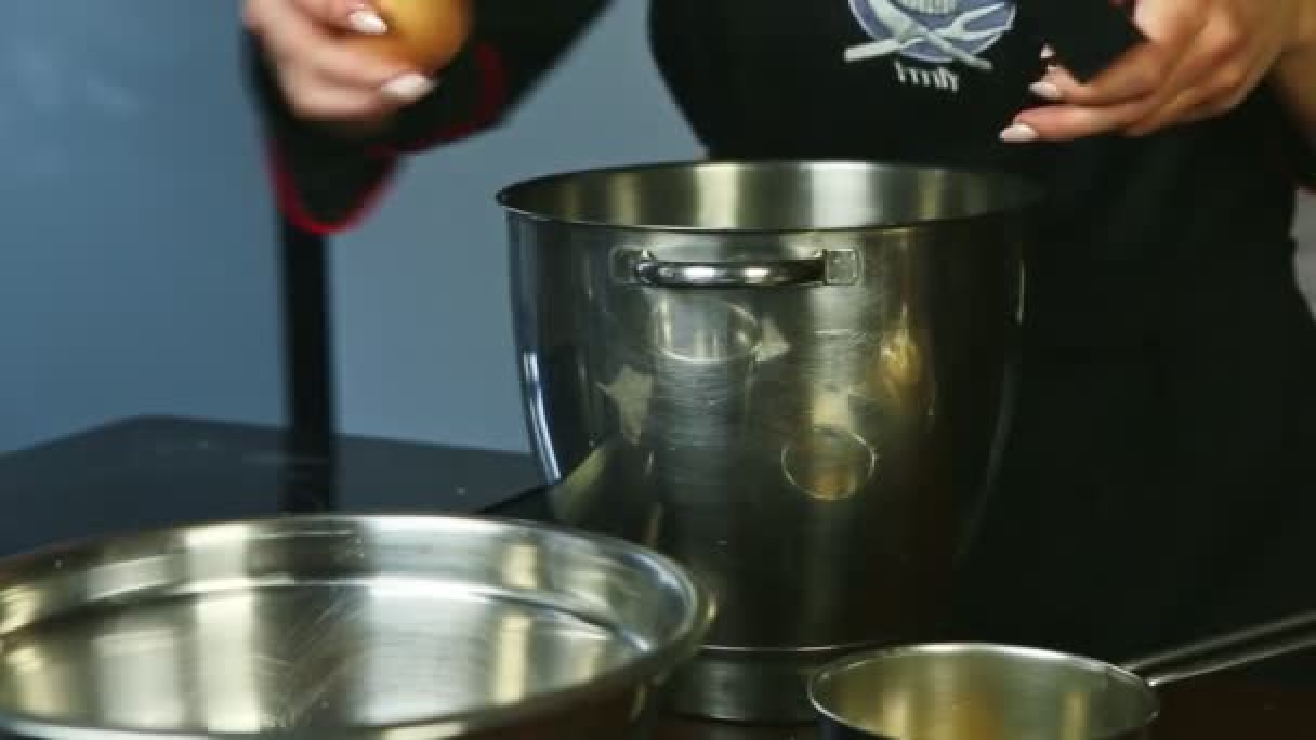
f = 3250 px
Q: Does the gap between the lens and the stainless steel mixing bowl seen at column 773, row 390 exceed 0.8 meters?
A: Yes
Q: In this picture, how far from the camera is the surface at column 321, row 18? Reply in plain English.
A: Its depth is about 1.53 meters.
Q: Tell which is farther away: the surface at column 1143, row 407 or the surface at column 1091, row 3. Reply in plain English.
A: The surface at column 1143, row 407, it's more distant.
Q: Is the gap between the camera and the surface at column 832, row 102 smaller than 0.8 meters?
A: No
